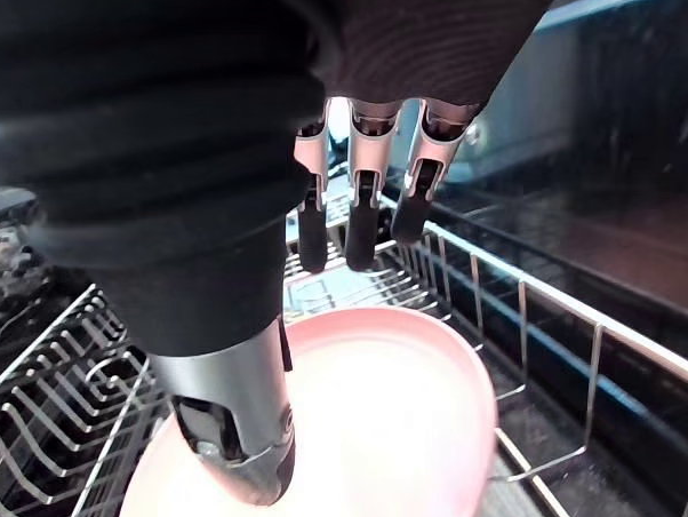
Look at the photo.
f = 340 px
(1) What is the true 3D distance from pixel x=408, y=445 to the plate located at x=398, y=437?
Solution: about 0.008 meters
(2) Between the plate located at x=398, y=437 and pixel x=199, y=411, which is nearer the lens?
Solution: pixel x=199, y=411
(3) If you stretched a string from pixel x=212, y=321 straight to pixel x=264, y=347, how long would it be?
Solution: about 0.014 meters
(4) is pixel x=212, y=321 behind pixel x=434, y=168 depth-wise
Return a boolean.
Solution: false
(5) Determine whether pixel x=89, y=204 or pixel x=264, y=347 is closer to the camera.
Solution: pixel x=89, y=204
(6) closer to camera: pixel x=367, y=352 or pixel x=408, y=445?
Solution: pixel x=408, y=445
